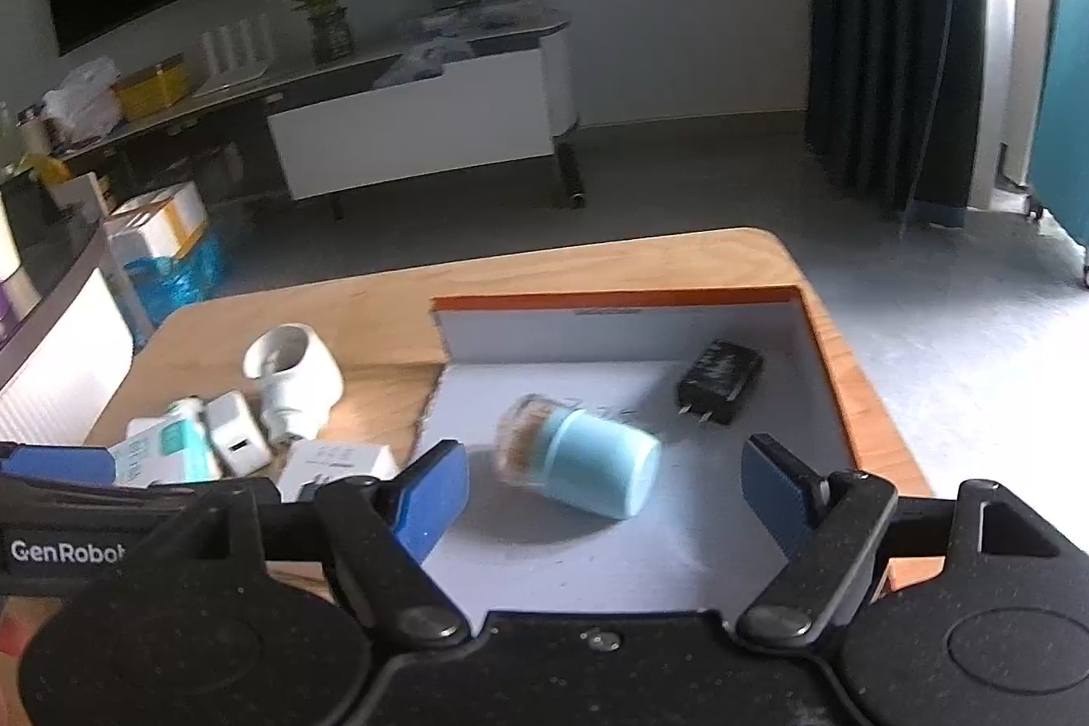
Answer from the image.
Q1. gripper aperture needed for the black plug charger @ (719, 381)?
1: 5.0 cm
2: 3.5 cm
3: 10.1 cm
4: 7.1 cm
A1. 2

Q2. I need to know which of the light blue container @ (584, 461) and the black plug charger @ (719, 381) is farther from the camera.
1: the black plug charger
2: the light blue container
A2. 1

Q3. What's the range from the camera to the orange-rimmed box @ (600, 336)?
1: 35.9 cm
2: 135.5 cm
3: 69.8 cm
A3. 1

